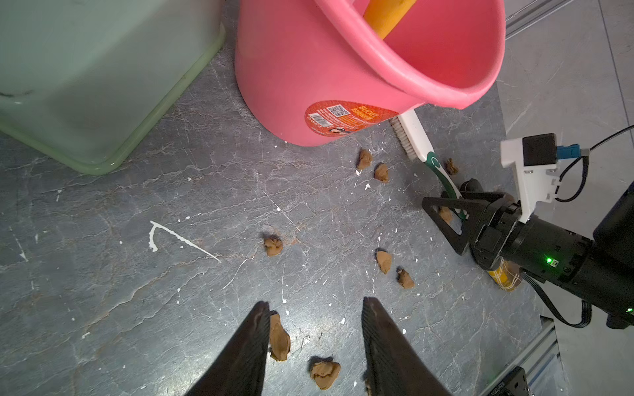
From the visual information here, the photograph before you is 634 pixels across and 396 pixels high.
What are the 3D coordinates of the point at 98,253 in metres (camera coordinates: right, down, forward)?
(-0.173, 0.048, 0.176)

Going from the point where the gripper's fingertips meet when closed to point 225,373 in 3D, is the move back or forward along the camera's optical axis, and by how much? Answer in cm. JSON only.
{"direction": "back", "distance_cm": 3.4}

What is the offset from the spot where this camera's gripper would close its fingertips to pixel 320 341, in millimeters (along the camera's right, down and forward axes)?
(5, 114, 161)

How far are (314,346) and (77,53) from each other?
294mm

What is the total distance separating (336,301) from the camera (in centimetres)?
27.3

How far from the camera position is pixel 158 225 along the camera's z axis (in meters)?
0.20

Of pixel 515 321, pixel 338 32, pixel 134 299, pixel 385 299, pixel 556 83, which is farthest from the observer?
pixel 556 83

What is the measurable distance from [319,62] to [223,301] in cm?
21.1

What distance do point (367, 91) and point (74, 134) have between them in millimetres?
178

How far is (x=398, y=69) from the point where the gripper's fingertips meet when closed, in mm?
109

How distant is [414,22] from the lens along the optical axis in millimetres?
221

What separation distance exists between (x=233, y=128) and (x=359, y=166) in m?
0.17

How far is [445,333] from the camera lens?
0.36 m

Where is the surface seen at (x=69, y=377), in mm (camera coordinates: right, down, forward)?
(-179, 128, 161)

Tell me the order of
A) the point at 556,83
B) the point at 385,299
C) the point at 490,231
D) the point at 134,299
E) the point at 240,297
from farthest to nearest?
the point at 556,83, the point at 385,299, the point at 490,231, the point at 240,297, the point at 134,299

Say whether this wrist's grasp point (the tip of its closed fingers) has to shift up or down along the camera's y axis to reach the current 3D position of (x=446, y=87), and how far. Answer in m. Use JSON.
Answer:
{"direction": "up", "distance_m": 0.101}

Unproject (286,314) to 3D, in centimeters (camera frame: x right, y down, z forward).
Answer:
(-3.3, 12.7, 24.1)

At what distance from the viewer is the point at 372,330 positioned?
0.08 meters

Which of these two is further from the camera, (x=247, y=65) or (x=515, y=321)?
(x=515, y=321)

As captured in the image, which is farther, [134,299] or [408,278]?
[408,278]

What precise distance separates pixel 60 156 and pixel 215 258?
13.7cm

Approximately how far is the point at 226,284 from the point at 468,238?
28.3cm

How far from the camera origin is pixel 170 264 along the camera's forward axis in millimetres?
198

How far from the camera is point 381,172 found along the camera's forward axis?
33.2 cm

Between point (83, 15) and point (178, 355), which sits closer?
point (83, 15)

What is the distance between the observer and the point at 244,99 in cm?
24.9

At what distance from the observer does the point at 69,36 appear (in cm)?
10.9
